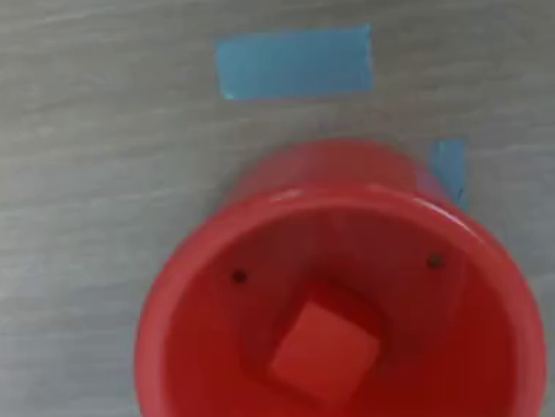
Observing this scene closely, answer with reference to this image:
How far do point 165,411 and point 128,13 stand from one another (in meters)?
0.112

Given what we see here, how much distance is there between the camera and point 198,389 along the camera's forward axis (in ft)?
0.765

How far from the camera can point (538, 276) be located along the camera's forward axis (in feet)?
0.901

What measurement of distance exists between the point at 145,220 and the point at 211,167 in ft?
0.087

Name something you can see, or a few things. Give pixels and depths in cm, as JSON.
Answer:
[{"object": "red bin", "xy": [200, 382], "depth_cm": 23.7}]

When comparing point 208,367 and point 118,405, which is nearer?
point 208,367

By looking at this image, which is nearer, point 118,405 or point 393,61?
point 393,61

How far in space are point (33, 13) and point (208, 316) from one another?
3.83 inches

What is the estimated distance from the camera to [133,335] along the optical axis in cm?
28.6

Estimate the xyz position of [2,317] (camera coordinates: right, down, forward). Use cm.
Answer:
(-8.7, 3.4, 28.7)

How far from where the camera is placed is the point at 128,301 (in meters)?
0.283

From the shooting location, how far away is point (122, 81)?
0.261 metres

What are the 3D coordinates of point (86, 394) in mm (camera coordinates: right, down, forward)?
(-62, 61, 295)

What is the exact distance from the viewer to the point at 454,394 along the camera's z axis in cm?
24.1

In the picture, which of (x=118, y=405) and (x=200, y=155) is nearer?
(x=200, y=155)

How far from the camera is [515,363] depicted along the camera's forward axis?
20.5 centimetres

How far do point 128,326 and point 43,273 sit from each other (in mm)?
31

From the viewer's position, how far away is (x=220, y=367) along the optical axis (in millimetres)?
252
